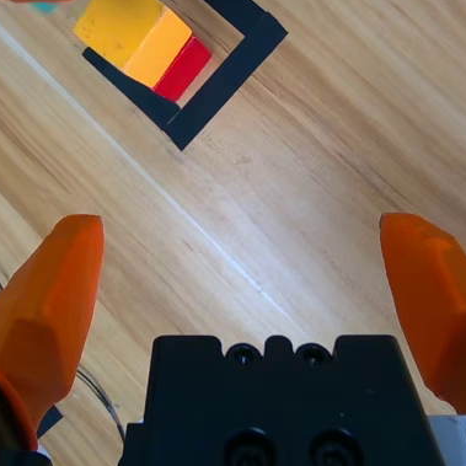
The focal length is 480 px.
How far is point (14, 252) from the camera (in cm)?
35.7
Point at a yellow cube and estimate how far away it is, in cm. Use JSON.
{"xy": [127, 25], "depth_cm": 24.4}
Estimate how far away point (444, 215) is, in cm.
28.5
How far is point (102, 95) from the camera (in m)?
0.336
